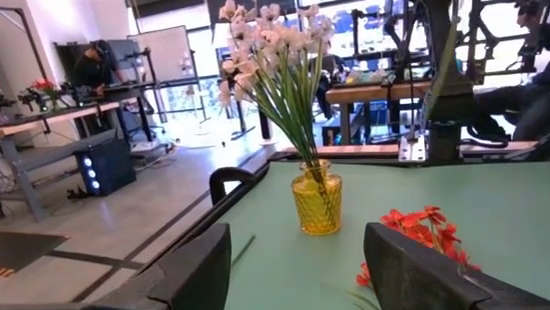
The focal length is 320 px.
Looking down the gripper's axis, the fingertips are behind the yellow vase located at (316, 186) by 331 millimeters.
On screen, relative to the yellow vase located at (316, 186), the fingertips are lower.
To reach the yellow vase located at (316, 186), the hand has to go right.
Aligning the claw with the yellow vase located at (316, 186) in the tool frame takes 58 millimeters right and 105 millimeters down.
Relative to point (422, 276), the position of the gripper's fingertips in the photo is higher.
